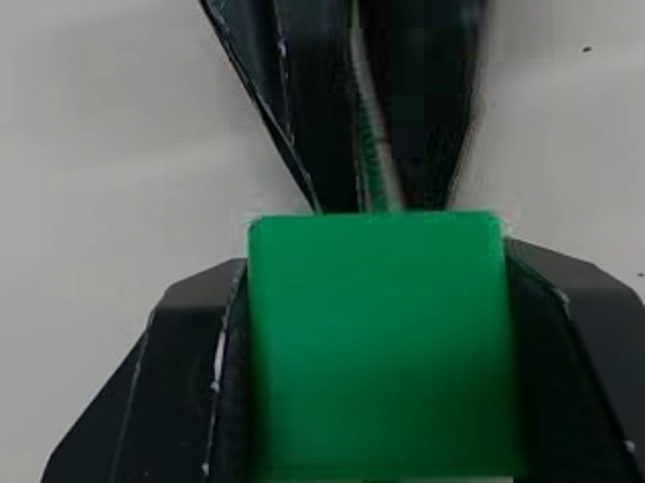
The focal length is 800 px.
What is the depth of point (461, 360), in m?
0.080
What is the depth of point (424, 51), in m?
0.096
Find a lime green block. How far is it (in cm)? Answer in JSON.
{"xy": [378, 309], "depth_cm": 8.2}
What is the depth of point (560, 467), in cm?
7.0
